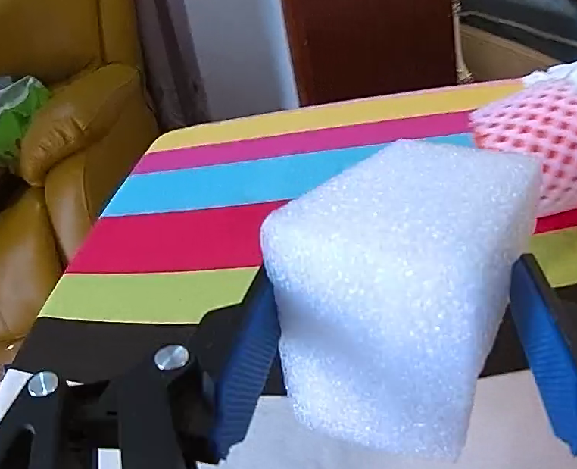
Which of the spot at (497, 76) and the spot at (241, 197) is the camera farther from?
spot at (497, 76)
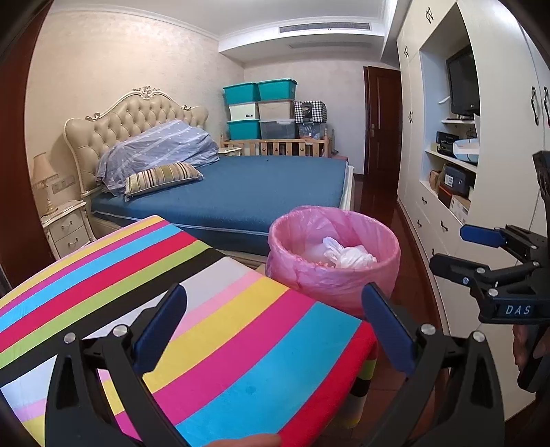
Which of the spot at (323, 292) and the spot at (401, 179) is the camera farther from?
spot at (401, 179)
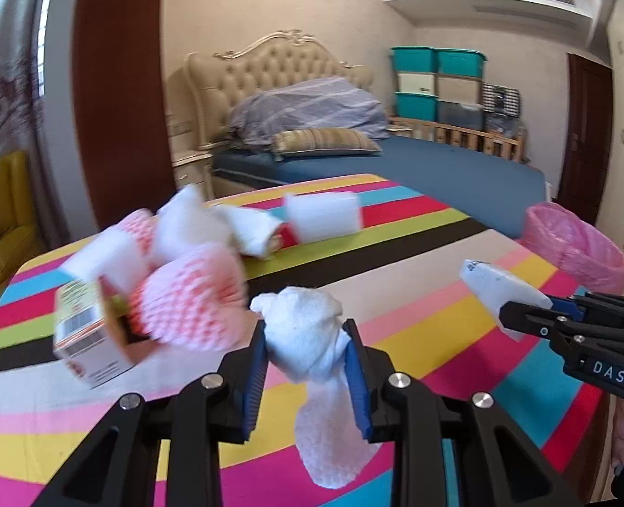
Which of the spot at (485, 131) and the spot at (292, 417) is the camera farther from?
spot at (485, 131)
